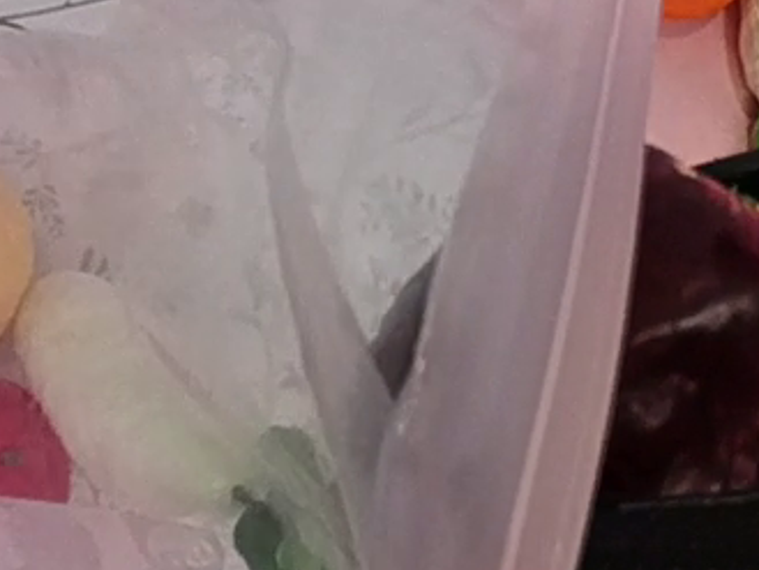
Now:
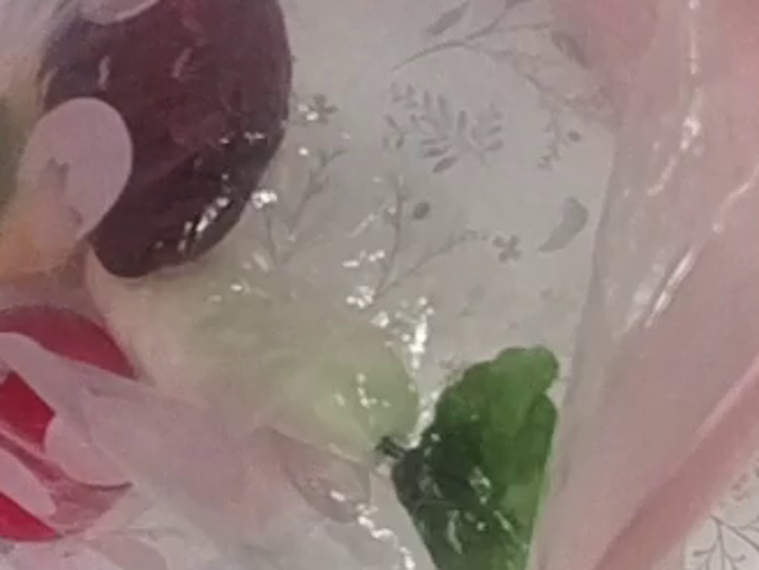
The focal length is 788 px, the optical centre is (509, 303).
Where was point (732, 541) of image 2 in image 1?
out of view
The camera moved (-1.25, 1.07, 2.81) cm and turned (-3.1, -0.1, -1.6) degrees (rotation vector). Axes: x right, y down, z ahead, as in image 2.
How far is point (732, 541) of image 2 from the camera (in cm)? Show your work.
Same point in image 1: out of view, so can't triangulate
Estimated depth ≈ 35.3 cm
